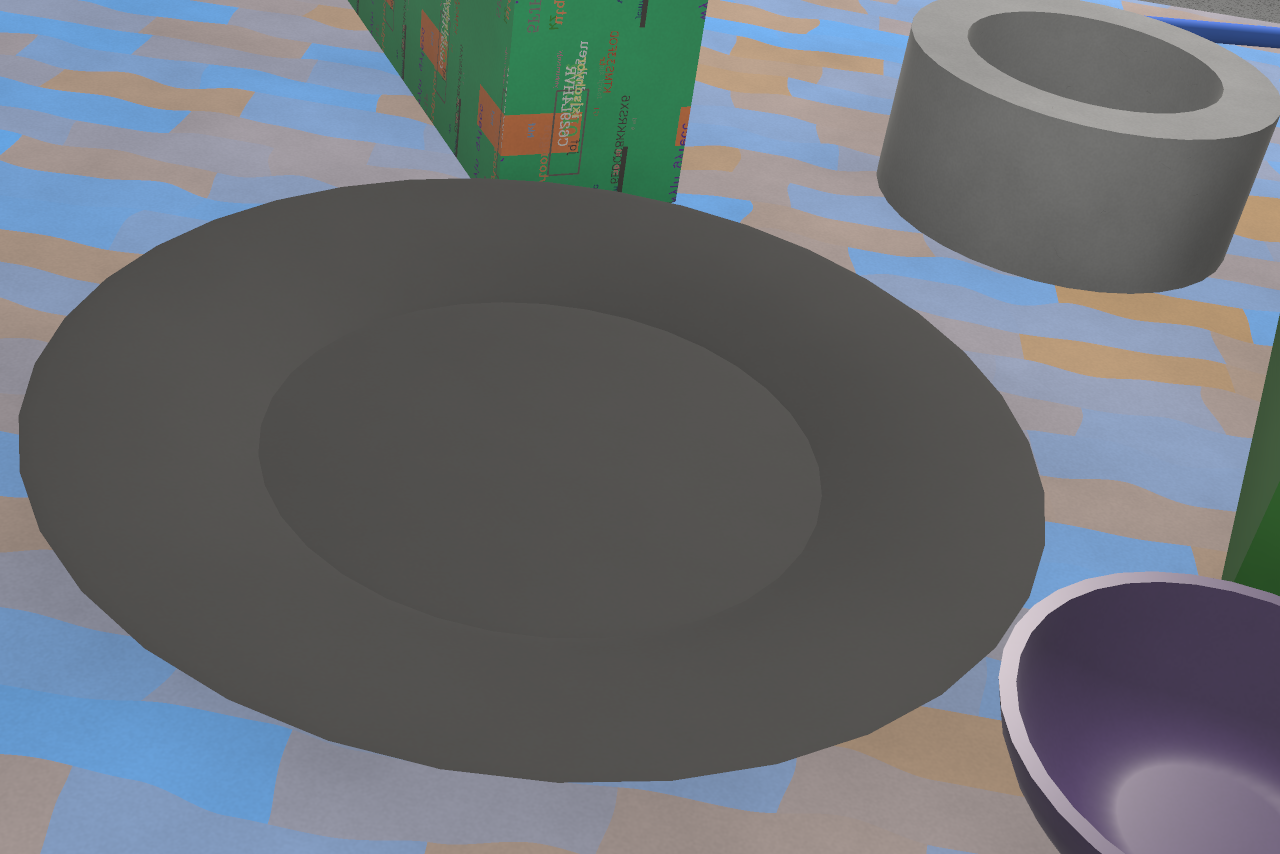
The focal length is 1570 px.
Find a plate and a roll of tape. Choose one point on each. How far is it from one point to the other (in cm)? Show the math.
Plate: pixel (531, 480), depth ≈ 33.1 cm
Roll of tape: pixel (1072, 159), depth ≈ 42.5 cm
Offset in the image plane ≈ 16.4 cm
Depth offset = 42.5 - 33.1 = 9.4 cm
Distance = √(offset in the image plane² + depth offset²) = √(16.4² + 9.4²) = 18.9 cm
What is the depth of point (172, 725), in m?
0.268
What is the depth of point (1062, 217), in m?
0.435
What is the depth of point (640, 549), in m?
0.317
